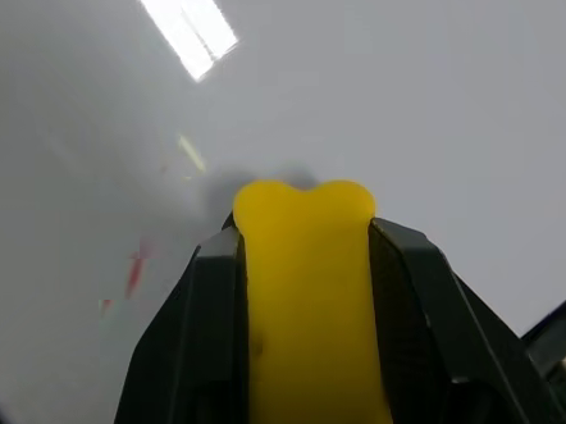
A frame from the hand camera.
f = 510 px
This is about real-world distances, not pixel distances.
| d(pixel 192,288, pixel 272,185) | 0.03 m |
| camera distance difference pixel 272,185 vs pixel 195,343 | 0.03 m |
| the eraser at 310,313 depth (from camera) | 0.09 m |
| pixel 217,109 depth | 0.12 m |
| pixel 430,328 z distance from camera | 0.07 m |
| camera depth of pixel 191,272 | 0.08 m |
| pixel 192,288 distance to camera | 0.07 m |
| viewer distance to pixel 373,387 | 0.08 m |
